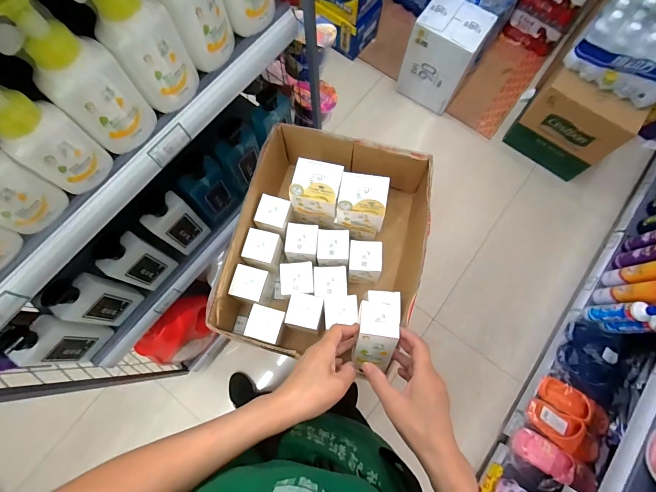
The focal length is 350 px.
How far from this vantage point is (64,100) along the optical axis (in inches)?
15.72

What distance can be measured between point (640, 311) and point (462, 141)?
95.8 cm

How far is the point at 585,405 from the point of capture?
3.747ft

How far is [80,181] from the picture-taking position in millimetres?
451

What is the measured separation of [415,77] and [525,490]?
1539 mm

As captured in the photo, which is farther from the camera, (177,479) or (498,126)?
(498,126)

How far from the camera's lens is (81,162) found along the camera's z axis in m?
0.43

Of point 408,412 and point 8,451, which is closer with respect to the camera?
point 408,412

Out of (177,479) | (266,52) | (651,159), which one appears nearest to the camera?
(177,479)

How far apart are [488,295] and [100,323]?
4.311 feet

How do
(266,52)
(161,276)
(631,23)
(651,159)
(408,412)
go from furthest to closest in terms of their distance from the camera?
(651,159), (631,23), (161,276), (266,52), (408,412)

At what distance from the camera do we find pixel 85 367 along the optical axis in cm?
73.2

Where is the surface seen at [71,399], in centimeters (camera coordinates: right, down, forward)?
(-92.4, 55.5, 125.1)

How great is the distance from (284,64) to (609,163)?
158.1 centimetres

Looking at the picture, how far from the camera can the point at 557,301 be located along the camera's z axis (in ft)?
4.78

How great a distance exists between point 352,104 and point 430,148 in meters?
0.42

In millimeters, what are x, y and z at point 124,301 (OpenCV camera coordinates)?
(-423, 116, 722)

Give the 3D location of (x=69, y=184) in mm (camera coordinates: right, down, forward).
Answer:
(-332, -79, 446)

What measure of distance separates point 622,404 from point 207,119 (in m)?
1.53

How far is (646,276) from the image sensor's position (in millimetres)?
1108

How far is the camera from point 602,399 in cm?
116.6

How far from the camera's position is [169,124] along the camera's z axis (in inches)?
19.75

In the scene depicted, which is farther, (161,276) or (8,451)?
(8,451)
